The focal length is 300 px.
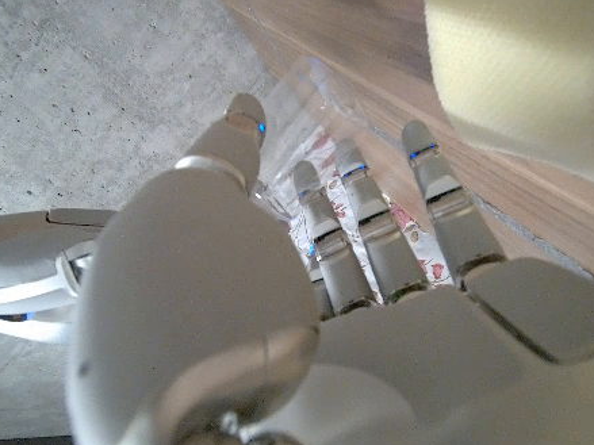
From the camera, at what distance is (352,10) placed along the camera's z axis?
8.86 inches

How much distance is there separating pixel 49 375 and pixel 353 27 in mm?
1344

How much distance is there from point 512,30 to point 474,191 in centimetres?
18.6

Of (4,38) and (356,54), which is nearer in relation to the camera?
(356,54)

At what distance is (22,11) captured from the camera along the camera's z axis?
534 mm

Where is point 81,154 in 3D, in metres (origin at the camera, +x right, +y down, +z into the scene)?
(-0.495, -0.141, 0.691)

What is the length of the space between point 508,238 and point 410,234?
0.310 m

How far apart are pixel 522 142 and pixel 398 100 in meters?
0.149

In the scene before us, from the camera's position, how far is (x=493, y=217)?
0.273 metres

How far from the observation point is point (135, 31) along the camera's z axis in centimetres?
62.2

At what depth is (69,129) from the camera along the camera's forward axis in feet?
2.153

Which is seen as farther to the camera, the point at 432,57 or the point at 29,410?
the point at 29,410

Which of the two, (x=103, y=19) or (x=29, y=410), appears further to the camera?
(x=29, y=410)

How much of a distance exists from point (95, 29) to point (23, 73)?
15.5 cm

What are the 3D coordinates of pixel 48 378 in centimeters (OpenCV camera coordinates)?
(-87.1, 50.1, 101.4)

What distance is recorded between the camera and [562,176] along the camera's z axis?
0.542 ft

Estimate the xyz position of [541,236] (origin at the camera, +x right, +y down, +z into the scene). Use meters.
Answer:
(0.181, 0.010, 0.226)

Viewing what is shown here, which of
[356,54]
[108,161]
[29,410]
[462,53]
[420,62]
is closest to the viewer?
[462,53]

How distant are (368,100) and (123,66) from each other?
571mm

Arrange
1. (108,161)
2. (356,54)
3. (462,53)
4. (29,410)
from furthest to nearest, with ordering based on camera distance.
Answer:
1. (29,410)
2. (108,161)
3. (356,54)
4. (462,53)

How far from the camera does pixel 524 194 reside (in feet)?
0.675

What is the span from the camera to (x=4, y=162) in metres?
0.635

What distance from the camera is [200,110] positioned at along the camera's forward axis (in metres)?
0.759
